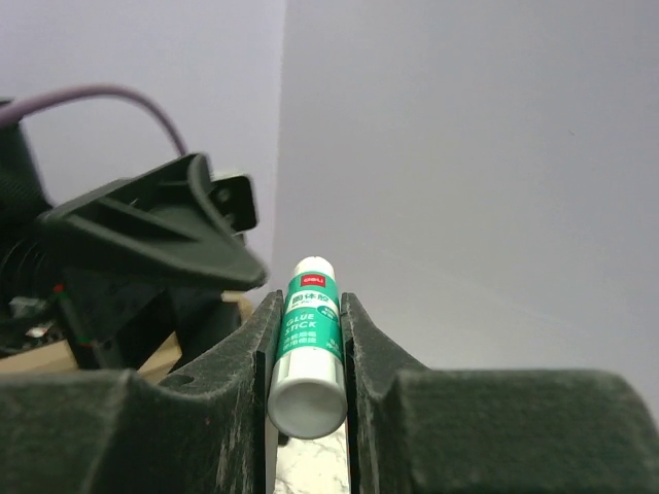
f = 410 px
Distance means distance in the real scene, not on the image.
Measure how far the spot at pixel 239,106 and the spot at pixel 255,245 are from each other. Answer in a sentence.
The spot at pixel 239,106 and the spot at pixel 255,245 sit about 31.4 cm from each other.

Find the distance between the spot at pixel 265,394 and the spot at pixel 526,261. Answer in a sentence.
The real-world distance between the spot at pixel 265,394 and the spot at pixel 526,261 is approximately 57.0 cm.

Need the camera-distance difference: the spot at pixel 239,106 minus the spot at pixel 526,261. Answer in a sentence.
The distance from the camera to the spot at pixel 239,106 exceeds that to the spot at pixel 526,261 by 22.5 cm.

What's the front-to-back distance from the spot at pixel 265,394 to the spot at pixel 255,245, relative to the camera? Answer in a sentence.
Subtracting the depth of the spot at pixel 265,394 from that of the spot at pixel 255,245 gives 85.8 cm.

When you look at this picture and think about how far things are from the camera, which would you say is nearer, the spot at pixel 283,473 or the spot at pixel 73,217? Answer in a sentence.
Checking the spot at pixel 283,473 against the spot at pixel 73,217, the one with less depth is the spot at pixel 73,217.

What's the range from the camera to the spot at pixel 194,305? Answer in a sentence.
The spot at pixel 194,305 sits 24.1 cm from the camera.

